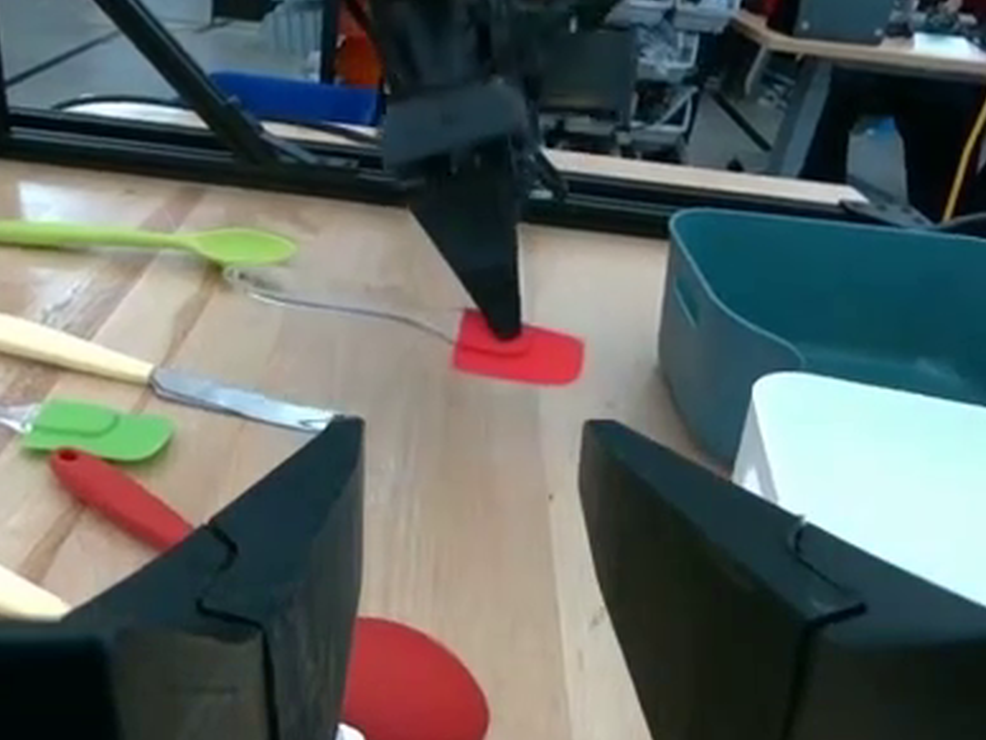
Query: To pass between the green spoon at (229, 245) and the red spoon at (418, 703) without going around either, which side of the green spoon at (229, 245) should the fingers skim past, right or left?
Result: right
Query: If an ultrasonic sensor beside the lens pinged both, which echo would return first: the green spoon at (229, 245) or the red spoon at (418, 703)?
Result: the red spoon
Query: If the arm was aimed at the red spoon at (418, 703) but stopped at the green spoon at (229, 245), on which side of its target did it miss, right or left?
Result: left
